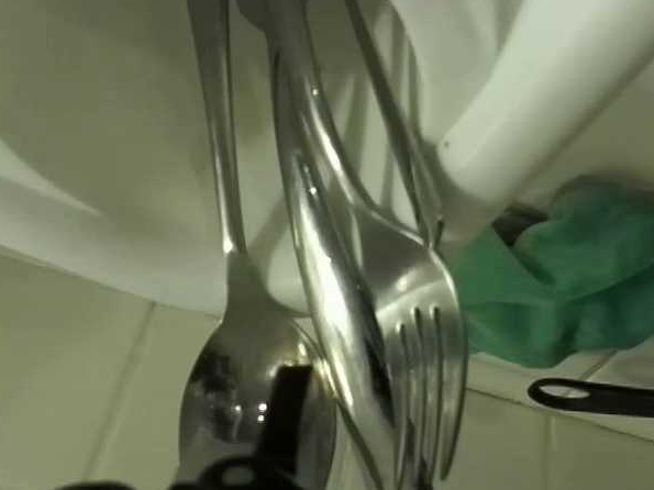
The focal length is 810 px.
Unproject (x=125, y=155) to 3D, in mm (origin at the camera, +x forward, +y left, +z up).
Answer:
(205, 49, 22)

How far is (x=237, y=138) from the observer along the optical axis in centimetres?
20.6

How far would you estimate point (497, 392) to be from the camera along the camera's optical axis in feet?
1.411

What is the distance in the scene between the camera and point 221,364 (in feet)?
0.631

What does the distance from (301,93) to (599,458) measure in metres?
0.329

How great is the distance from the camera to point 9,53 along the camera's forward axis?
7.13 inches

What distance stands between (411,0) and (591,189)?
184 mm

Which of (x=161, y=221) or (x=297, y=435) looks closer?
(x=297, y=435)

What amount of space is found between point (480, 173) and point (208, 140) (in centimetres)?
8.5

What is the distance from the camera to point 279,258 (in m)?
0.196

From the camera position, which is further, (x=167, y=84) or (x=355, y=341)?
(x=167, y=84)

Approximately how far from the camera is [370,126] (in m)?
0.177

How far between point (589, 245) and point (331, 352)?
159 mm

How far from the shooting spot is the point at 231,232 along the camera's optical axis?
197mm

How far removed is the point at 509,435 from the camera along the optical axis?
0.423m

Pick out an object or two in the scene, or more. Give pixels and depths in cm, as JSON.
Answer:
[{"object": "spoon", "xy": [228, 382], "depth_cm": 19.0}, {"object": "fork", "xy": [409, 274], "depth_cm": 17.0}, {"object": "shiny utensil handle", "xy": [337, 294], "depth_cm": 17.8}, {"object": "green cloth", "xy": [589, 274], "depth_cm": 30.4}]

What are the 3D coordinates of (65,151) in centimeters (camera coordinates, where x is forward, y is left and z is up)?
(19.5, 6.1, 2.2)

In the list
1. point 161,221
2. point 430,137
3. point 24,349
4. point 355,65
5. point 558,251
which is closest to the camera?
point 430,137
